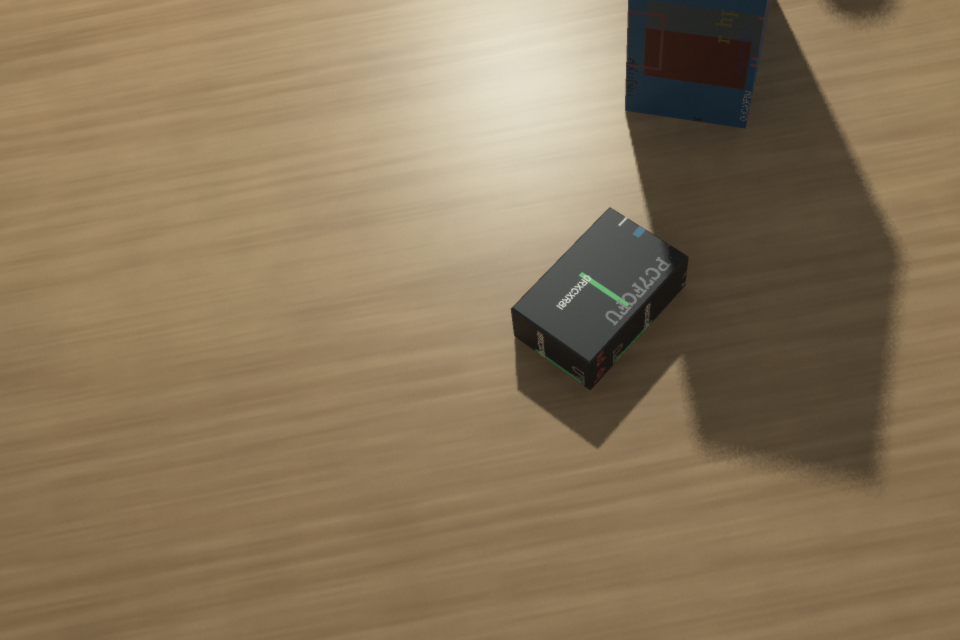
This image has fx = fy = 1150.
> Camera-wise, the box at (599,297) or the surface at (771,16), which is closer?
The box at (599,297)
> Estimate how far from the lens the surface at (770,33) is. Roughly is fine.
Around 25 in
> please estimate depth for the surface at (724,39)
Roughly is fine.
Around 21 in
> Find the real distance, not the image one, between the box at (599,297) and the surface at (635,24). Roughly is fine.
Around 5 in
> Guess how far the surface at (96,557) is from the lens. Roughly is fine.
Around 20 in
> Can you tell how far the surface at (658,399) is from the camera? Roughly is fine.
Around 20 in
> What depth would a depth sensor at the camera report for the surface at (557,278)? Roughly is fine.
Around 21 in
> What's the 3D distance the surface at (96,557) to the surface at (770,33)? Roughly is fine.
Around 17 in
